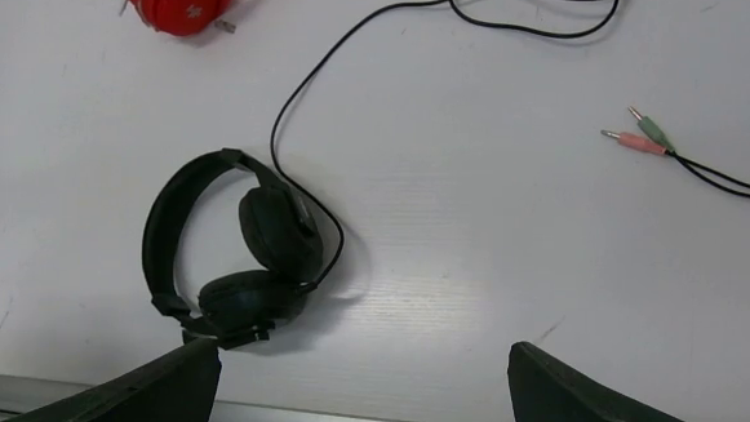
On which side of the earcup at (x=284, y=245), right or left as the camera sees it, should a brace go so it doesn't tip when the gripper pulls it sideways?
Right.
If this photo were turned upside down, which would then appear higher in it: the earcup or the pink plug?
The earcup.
Placing cropped thumbnails of the earcup and the pink plug side by side in their original left-to-right order, which would be at the left end, the pink plug or the earcup?
The earcup.
Which way should the pink plug be pushed to move it toward the nearest side edge of the photo, right or left?
Right.
